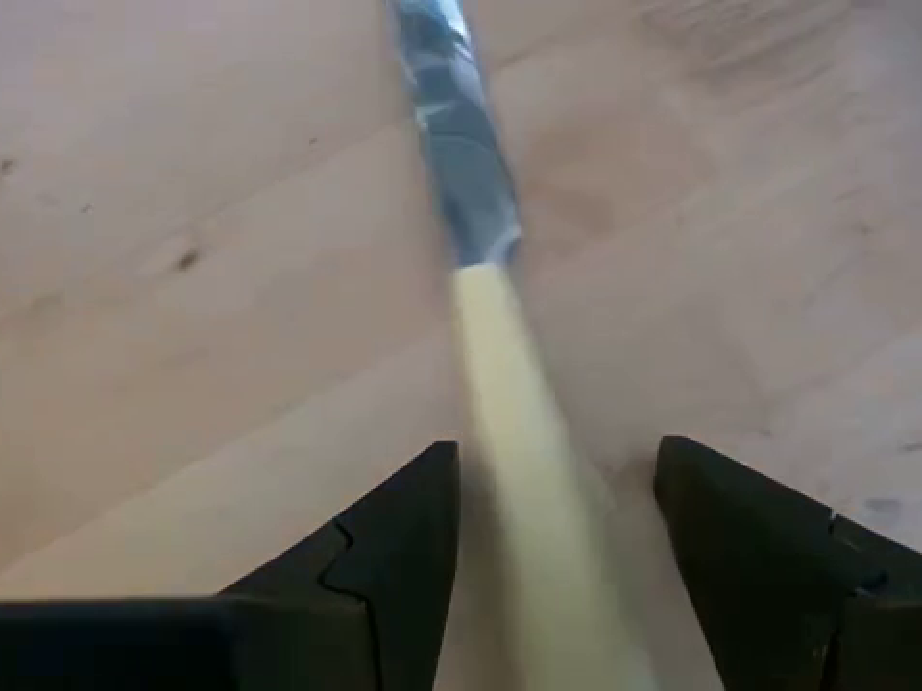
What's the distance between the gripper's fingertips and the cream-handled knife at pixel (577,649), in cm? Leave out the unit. 3
